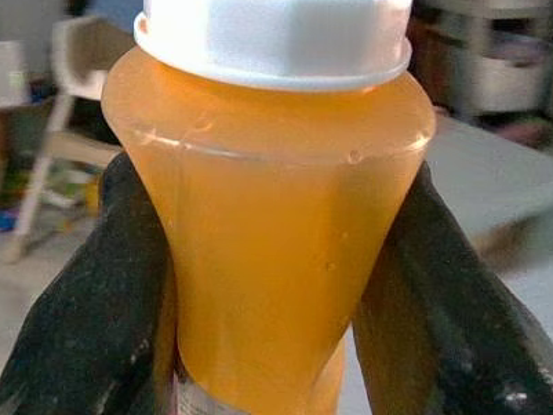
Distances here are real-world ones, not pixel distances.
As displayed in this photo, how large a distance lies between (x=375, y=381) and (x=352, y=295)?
0.016 m

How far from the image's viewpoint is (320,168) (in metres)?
0.058

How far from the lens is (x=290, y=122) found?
60 mm

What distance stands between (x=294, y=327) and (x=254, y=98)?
30 mm

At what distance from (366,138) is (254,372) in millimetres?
37

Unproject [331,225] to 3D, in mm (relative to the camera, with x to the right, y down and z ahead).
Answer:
(6, 2, 63)

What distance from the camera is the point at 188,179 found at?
6.0 centimetres

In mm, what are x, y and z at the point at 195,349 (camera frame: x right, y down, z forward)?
(-11, 19, 77)

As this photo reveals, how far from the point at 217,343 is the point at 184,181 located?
0.025 metres

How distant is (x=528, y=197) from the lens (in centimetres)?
96.4

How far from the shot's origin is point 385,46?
0.205ft

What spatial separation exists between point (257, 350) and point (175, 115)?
34mm

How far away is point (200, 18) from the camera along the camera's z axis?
0.057 meters

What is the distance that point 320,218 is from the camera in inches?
2.44

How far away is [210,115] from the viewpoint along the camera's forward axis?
60mm

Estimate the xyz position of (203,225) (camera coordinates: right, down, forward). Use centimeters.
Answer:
(-0.8, 0.2, 6.3)

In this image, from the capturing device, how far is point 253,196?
5.9 cm
